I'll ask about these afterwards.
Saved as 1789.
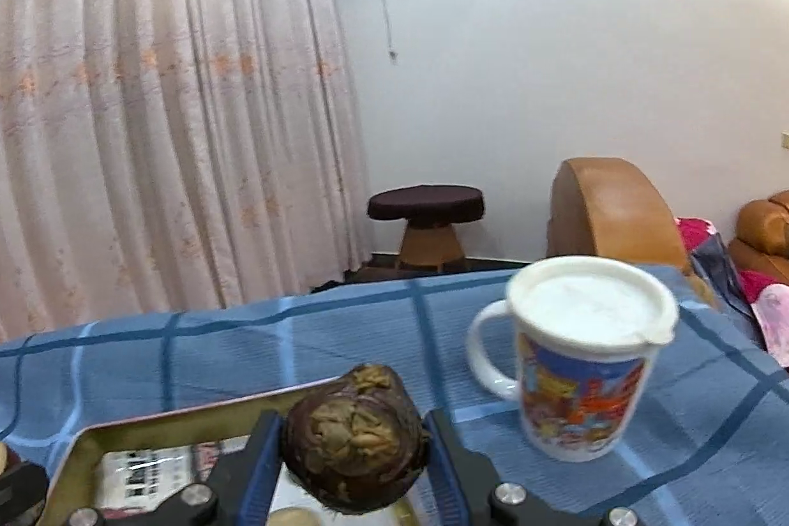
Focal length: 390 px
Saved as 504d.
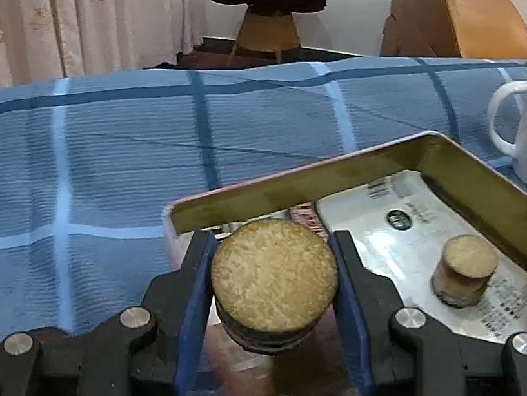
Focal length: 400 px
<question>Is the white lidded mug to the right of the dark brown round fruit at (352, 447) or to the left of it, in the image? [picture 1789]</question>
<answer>right</answer>
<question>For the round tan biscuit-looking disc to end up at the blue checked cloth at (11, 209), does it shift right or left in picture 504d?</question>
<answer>left</answer>
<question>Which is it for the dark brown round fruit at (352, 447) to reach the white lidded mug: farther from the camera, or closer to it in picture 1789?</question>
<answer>farther</answer>
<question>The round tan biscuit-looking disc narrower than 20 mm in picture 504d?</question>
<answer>nope</answer>
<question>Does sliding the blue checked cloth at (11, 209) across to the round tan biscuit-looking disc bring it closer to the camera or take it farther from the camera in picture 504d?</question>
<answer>closer</answer>
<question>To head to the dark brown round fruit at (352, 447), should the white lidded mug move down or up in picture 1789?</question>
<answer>down</answer>
